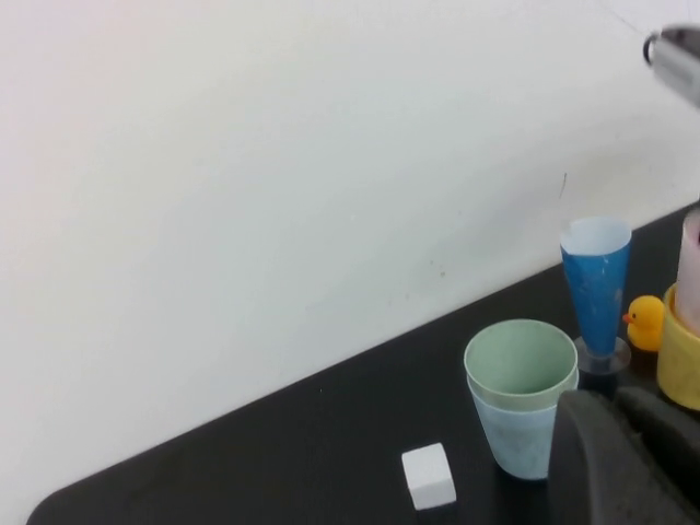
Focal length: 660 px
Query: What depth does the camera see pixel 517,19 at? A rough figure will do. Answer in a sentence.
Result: The depth at pixel 517,19 is 24 in.
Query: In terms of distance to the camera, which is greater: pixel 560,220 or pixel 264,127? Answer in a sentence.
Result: When pixel 560,220 and pixel 264,127 are compared by camera distance, the farther is pixel 560,220.
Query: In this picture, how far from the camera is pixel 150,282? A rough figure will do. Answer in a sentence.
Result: The image puts pixel 150,282 at a depth of 23 in.
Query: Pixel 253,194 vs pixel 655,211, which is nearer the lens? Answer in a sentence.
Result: From the camera's viewpoint, the closer of pixel 253,194 and pixel 655,211 is pixel 253,194.
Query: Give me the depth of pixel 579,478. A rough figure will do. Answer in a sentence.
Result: The distance between the lens and pixel 579,478 is 4 in.
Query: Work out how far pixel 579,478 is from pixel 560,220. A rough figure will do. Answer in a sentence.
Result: Taking depth into account, pixel 579,478 and pixel 560,220 are 26 in apart.
